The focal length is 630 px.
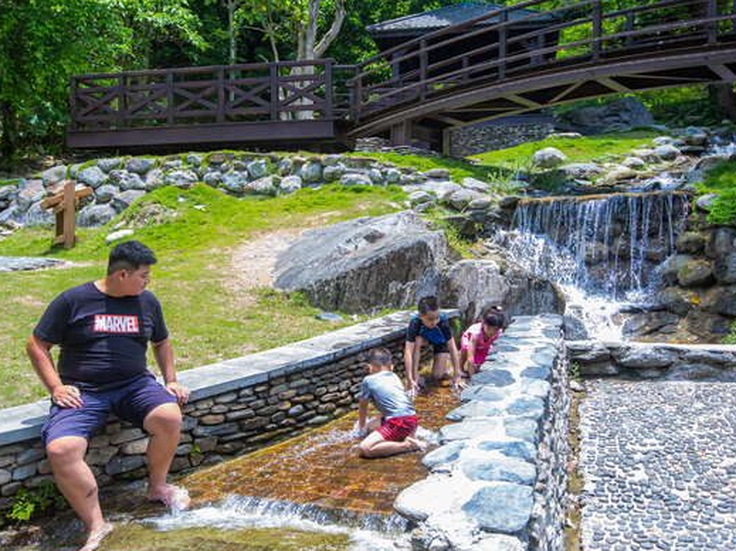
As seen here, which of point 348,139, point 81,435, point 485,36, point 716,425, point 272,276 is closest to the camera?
point 81,435

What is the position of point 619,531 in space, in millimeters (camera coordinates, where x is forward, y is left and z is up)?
(3814, -1506, -1541)

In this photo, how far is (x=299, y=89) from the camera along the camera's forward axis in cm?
1528

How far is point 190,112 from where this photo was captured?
1532 centimetres

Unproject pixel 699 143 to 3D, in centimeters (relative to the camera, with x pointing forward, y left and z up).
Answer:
(1698, -881, 351)

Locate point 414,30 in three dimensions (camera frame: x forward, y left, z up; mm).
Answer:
(20830, -1542, 8120)

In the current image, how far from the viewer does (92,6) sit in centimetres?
1644

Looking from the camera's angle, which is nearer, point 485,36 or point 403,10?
point 485,36

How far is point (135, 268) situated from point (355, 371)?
2908 mm

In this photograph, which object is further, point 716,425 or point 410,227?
point 410,227

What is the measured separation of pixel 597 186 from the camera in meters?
13.6

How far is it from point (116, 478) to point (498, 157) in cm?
1478

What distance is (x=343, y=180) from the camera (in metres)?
12.5

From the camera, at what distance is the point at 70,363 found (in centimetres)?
365

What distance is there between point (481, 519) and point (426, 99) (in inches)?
534

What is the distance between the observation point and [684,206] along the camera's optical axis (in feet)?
34.3

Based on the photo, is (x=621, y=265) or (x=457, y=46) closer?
(x=621, y=265)

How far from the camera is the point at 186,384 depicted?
4.60 m

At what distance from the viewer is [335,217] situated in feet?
36.1

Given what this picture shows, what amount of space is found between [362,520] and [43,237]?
1036 centimetres

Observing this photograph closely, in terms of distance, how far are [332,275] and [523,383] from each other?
4.25m

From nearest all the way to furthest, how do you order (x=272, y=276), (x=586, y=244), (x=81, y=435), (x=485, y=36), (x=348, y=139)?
1. (x=81, y=435)
2. (x=272, y=276)
3. (x=586, y=244)
4. (x=348, y=139)
5. (x=485, y=36)

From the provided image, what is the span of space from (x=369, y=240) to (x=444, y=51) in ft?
50.4
